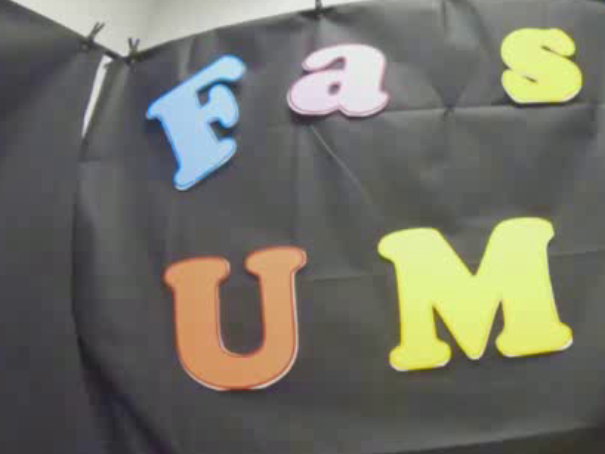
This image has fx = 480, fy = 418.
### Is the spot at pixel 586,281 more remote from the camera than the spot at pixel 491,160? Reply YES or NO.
NO

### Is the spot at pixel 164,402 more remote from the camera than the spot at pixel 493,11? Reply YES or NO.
NO

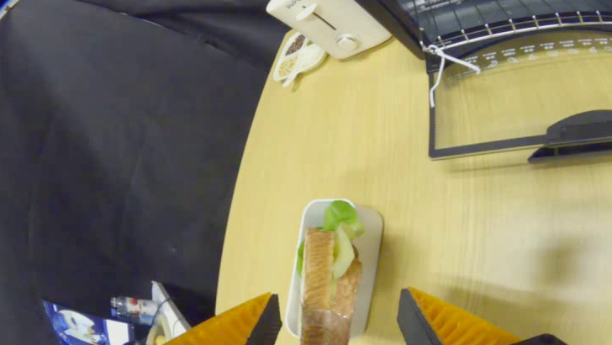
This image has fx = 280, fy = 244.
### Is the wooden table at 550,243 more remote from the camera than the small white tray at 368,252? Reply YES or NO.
NO

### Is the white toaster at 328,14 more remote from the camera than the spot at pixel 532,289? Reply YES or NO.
YES

